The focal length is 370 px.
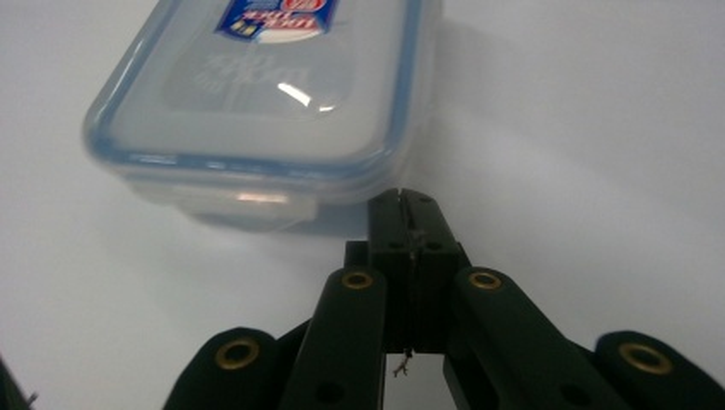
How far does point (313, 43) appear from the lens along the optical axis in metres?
0.105

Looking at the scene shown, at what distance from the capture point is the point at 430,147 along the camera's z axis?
0.487 feet

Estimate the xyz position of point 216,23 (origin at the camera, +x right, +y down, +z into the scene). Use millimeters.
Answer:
(-46, -57, 116)

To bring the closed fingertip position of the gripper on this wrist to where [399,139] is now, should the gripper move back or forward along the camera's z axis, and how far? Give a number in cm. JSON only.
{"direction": "back", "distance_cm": 2.2}

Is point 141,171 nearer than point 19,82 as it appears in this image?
Yes

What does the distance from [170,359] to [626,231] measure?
0.515 feet

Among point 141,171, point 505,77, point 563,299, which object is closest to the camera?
point 141,171

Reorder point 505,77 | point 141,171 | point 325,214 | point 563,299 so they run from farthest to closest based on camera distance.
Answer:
point 505,77
point 325,214
point 563,299
point 141,171

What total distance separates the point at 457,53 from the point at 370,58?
0.088 m

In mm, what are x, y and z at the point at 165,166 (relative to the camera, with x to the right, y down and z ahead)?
(-49, -10, 93)

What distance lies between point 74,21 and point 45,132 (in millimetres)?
86

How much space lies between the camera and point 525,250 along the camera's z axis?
0.125 metres

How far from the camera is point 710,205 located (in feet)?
0.410

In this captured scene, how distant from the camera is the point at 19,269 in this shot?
0.462ft

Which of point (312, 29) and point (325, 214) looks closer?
point (312, 29)

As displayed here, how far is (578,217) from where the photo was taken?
5.05 inches

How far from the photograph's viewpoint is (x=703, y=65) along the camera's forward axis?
154 millimetres

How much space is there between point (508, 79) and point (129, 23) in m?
0.208

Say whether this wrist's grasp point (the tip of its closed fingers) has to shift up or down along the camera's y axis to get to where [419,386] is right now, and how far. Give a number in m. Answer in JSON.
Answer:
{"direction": "down", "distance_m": 0.045}

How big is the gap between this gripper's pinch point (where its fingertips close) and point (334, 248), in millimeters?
29

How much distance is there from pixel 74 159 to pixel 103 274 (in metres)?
0.063

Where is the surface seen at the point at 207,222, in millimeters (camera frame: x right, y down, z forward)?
(-59, 7, 142)

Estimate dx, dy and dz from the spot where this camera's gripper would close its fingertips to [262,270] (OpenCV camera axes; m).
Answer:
(-0.044, 0.017, 0.019)

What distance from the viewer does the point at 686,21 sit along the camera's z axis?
6.55 inches

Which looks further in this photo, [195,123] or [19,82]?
[19,82]

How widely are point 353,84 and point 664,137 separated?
123 millimetres

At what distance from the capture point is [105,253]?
0.140 meters
